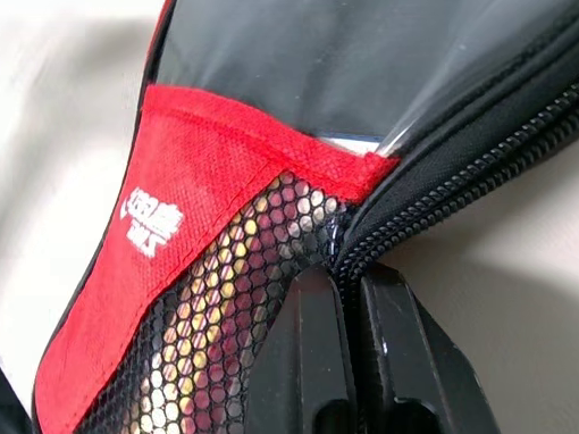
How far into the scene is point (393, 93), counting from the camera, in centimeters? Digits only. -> 9.6
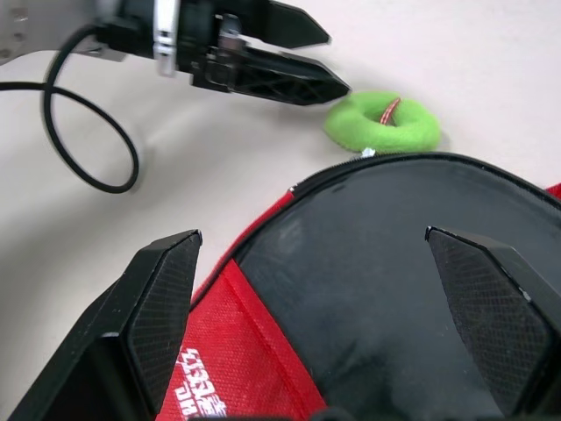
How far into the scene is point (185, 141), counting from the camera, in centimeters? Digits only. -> 28.9
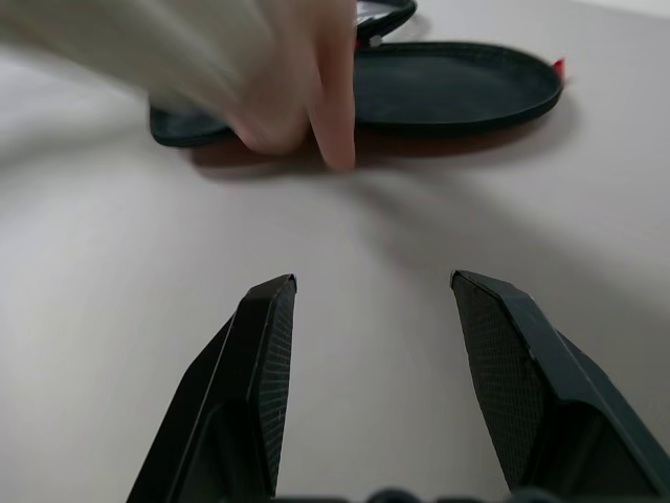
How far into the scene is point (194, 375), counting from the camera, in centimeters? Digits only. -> 6.6
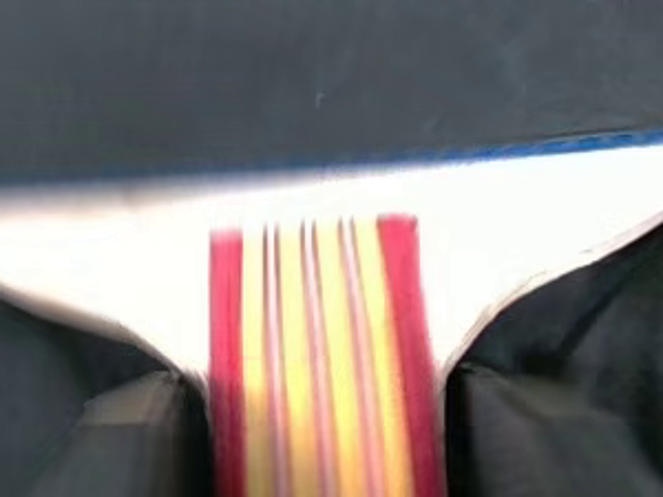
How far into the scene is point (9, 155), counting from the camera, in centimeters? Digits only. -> 12.0
